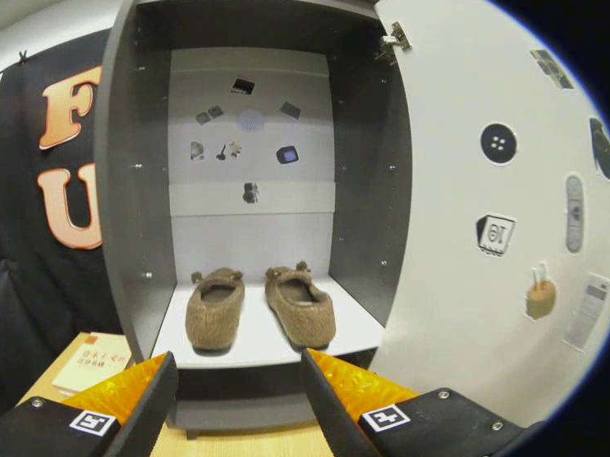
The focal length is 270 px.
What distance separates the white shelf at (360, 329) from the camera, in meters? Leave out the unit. 0.380
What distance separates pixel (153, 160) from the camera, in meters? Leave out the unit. 0.347
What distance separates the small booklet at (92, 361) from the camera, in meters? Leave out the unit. 0.386
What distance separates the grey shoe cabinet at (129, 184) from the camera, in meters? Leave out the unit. 0.245
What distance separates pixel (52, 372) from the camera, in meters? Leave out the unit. 0.362
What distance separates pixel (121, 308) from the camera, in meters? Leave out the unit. 0.217
